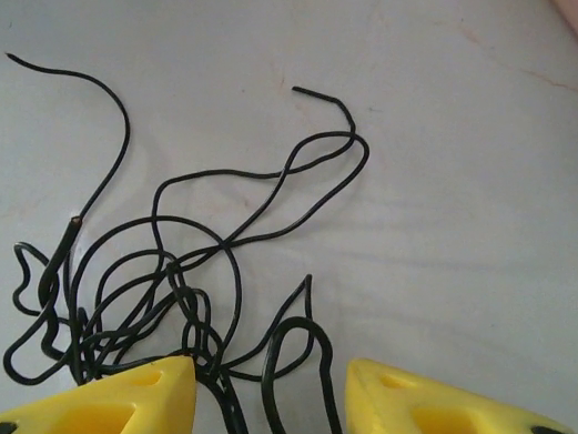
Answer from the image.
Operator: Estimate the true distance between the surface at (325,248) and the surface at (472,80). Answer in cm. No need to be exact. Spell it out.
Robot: Eight centimetres.
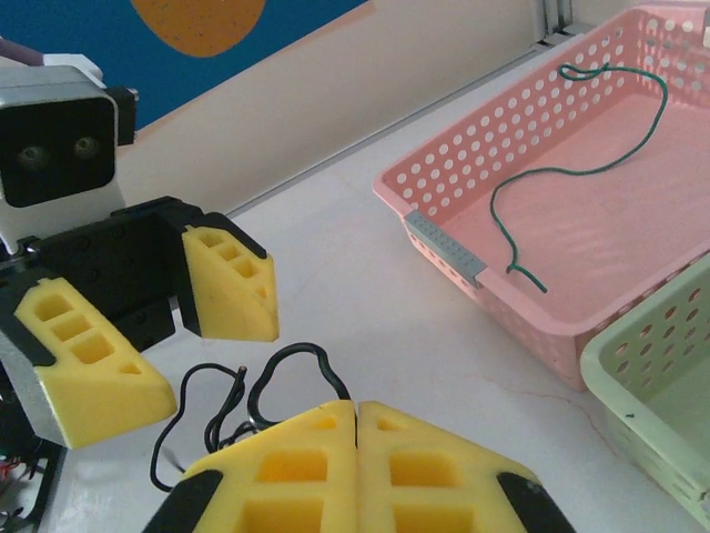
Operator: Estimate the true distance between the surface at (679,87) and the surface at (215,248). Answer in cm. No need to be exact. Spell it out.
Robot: Forty-two centimetres.
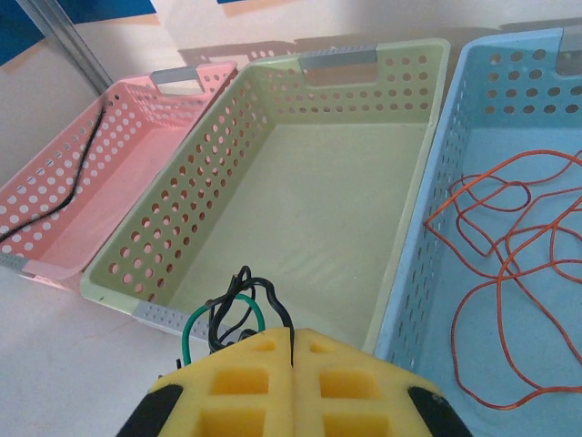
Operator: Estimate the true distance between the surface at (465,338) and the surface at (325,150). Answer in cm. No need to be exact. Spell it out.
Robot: Twenty-three centimetres.
